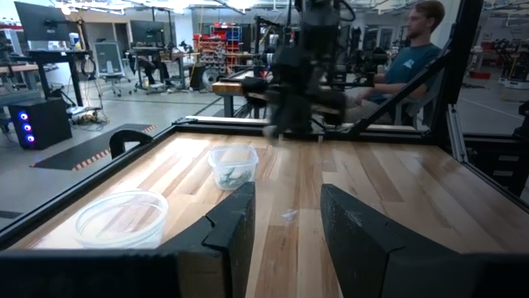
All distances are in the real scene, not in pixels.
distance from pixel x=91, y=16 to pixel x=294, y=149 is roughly 493 centimeters
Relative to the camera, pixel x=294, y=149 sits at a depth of 69 centimeters.
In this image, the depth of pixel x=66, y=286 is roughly 4 centimeters.
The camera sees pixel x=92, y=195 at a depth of 46 centimeters.
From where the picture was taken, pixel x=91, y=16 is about 421 centimeters away.
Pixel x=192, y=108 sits 396 centimeters from the camera.
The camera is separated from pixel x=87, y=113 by 362 centimeters.
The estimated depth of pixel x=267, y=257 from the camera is 33 centimeters.
